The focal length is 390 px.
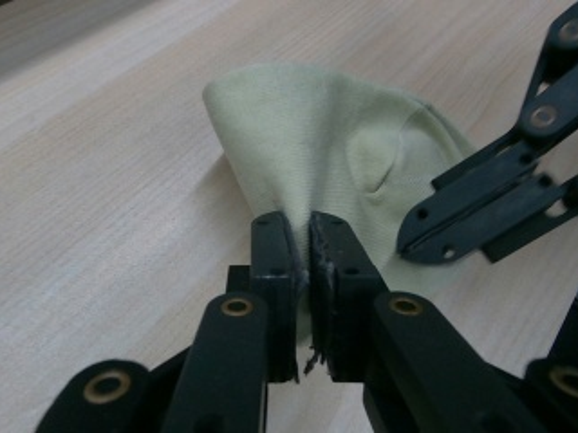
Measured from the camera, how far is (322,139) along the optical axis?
104 mm

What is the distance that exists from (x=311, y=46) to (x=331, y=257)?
0.134 m

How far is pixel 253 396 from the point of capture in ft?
0.162

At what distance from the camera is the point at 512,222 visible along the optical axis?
0.099 meters

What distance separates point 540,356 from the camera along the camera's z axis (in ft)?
0.487

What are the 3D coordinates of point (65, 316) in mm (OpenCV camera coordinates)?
(-68, 30, 114)

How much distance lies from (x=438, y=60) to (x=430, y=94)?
0.93 inches

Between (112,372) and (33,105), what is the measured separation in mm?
123

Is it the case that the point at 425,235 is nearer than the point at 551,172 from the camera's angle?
Yes

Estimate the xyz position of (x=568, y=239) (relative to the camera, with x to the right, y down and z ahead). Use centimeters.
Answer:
(11.8, 1.0, 17.3)

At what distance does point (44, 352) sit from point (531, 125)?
0.145 meters

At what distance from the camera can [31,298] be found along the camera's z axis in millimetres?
114

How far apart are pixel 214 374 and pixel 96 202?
9.9 cm

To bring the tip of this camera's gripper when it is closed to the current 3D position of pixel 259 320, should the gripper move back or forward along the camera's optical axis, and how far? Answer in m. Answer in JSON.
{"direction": "back", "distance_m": 0.052}

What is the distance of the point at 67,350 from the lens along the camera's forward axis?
0.365 ft

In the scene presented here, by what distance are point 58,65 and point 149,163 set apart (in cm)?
5.5

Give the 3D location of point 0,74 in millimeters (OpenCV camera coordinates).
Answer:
(-107, -53, 138)

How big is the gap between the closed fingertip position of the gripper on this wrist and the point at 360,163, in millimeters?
32

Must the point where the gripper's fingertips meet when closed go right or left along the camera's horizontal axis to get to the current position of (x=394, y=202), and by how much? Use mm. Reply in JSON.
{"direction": "right", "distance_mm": 30}

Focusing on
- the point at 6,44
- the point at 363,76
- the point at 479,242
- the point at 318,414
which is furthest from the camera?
the point at 363,76

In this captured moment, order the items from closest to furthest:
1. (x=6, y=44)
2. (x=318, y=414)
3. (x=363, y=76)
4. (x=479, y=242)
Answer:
1. (x=479, y=242)
2. (x=318, y=414)
3. (x=6, y=44)
4. (x=363, y=76)

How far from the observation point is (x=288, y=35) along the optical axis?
0.590ft

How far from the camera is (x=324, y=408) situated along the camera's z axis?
123mm

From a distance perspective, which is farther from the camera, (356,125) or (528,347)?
(528,347)

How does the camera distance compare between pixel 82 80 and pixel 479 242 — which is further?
pixel 82 80

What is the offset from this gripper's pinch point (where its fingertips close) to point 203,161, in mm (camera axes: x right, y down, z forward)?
(-35, -28, 31)

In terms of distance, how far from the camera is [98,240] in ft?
0.410
